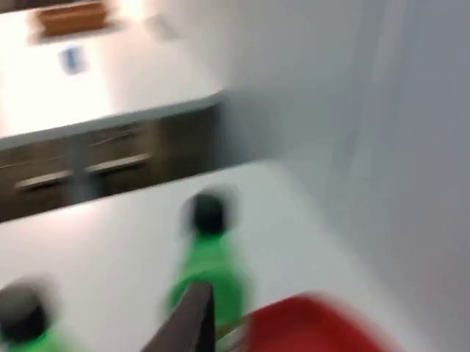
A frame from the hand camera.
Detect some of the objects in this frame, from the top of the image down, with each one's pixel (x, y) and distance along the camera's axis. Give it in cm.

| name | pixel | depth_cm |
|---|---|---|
| brown basket | [64, 20] | 160.5 |
| small blue object | [72, 61] | 127.6 |
| red tray | [297, 323] | 49.8 |

